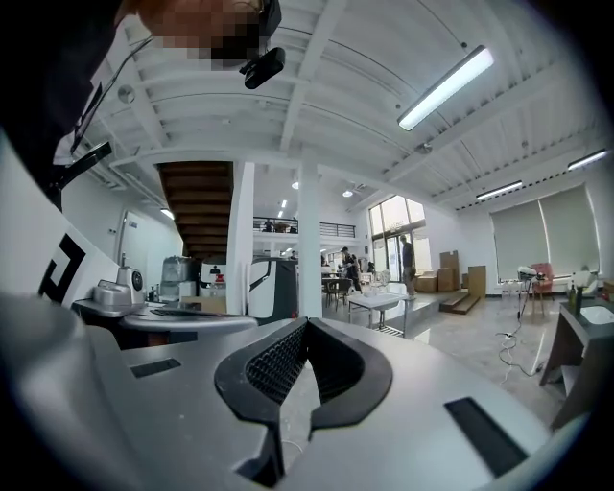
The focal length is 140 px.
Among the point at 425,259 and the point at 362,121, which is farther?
the point at 425,259

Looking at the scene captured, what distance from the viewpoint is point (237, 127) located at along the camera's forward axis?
1352 mm

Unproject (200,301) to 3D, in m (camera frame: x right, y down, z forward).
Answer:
(-1.238, 0.620, 1.371)

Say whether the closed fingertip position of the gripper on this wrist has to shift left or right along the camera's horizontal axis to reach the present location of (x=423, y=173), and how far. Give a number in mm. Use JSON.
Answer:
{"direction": "right", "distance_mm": 2148}

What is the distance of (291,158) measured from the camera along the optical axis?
1689 mm

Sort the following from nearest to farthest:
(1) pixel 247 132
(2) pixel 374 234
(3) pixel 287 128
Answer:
(3) pixel 287 128, (1) pixel 247 132, (2) pixel 374 234

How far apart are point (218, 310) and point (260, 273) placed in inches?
27.03

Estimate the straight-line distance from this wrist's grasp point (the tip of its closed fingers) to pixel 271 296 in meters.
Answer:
1.84

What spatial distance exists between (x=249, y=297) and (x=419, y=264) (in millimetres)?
5569

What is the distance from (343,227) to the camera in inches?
229.20

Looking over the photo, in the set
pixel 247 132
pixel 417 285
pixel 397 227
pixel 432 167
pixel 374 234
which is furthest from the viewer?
pixel 374 234

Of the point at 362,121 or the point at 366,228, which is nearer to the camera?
the point at 362,121

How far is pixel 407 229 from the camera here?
4506mm

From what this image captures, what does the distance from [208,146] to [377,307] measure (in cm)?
280.4

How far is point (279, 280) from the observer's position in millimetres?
1855

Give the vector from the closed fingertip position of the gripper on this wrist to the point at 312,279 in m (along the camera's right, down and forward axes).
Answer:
(0.052, 0.297, 1.444)

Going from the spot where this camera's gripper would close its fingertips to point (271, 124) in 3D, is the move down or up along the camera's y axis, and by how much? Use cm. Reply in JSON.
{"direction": "up", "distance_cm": 152.5}

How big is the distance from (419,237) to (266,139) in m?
5.58

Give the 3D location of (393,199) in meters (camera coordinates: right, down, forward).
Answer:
(3.243, -1.804, 4.854)

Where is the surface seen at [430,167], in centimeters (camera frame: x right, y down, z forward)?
(214.8, -141.3, 189.2)

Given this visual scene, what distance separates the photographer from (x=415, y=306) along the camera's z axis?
2456 mm

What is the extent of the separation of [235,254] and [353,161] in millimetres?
2191

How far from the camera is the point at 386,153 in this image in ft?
5.93

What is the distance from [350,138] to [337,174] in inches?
21.77

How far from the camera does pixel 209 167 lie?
1700 mm

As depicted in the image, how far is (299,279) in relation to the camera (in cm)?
164.8

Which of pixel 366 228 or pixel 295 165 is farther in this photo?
pixel 366 228
